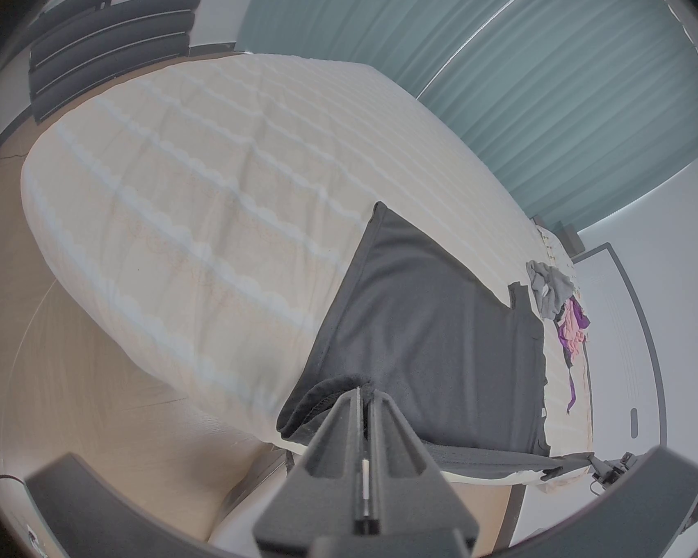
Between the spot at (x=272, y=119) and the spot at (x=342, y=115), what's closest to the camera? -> the spot at (x=272, y=119)
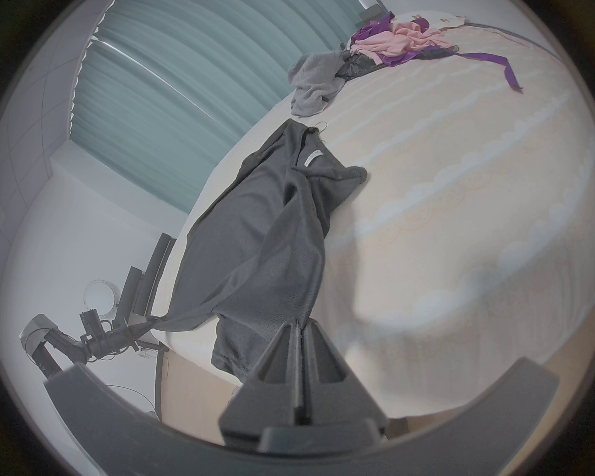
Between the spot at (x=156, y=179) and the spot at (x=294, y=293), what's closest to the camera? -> the spot at (x=294, y=293)
